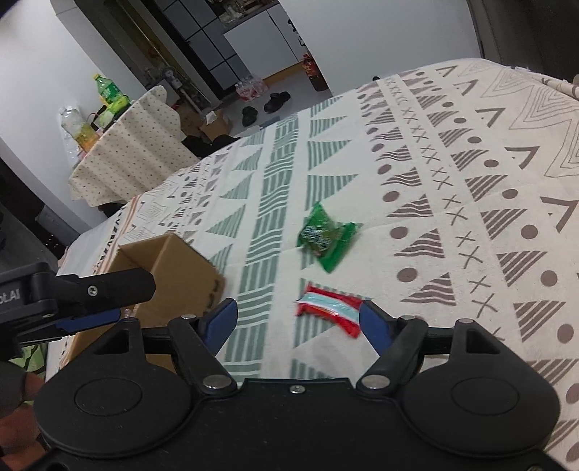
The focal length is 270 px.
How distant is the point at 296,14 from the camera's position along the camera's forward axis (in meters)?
0.977

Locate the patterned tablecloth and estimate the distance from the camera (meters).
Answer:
(470, 217), 0.211 meters

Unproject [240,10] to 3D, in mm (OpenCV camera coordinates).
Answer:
(-544, -2196, 1872)

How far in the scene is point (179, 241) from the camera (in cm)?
26.8

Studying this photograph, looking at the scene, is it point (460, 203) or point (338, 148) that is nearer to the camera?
point (460, 203)

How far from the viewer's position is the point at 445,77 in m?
0.344

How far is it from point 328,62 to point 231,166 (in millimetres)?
1049

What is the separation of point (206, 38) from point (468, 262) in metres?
3.407

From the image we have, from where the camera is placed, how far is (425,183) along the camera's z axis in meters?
0.261

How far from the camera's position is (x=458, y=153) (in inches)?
10.12

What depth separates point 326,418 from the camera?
46 millimetres

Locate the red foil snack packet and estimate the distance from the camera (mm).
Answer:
(330, 309), 220 mm

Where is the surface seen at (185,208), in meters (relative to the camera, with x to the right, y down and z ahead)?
(-0.242, -0.065, 0.552)

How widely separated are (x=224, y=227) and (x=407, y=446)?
1.317 ft

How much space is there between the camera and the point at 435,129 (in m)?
0.297

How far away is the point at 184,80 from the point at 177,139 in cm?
245.6

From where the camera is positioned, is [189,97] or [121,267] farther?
[189,97]

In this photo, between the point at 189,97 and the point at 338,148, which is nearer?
the point at 338,148

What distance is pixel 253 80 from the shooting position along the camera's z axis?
2213 millimetres
